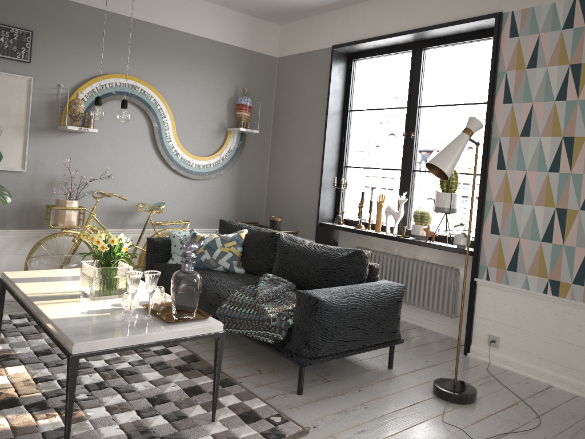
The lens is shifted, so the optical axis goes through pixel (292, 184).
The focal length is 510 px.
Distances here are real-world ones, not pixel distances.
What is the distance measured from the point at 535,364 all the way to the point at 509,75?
6.83 ft

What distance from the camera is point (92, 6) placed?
4580 mm

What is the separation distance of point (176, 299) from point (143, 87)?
3.01 m

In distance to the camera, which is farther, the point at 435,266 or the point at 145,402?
the point at 435,266

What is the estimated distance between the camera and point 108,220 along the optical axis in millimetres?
4814

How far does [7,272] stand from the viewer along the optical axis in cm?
311

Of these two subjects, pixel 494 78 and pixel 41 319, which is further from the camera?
pixel 494 78

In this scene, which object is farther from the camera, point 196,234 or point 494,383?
point 196,234

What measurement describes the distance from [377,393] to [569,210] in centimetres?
177

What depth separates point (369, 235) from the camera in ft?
15.5

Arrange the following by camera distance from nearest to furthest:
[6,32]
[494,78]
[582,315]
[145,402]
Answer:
[145,402]
[582,315]
[494,78]
[6,32]

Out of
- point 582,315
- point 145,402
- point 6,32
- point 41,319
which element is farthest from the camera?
point 6,32

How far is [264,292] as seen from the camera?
10.8 ft

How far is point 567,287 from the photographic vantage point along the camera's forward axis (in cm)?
338

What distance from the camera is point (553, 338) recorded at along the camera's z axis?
11.2 ft

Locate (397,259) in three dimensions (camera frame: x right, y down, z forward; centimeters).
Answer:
(98, 69, 469)

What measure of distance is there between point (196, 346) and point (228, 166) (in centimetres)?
243

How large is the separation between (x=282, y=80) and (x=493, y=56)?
262 cm

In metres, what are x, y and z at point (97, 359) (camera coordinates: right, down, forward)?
(-1.21, 1.08, 3.14)

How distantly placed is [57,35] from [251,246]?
8.20 ft

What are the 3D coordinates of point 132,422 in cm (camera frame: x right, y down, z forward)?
(-77, 114, 242)

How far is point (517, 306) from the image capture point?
362cm

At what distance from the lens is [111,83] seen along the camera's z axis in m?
4.70
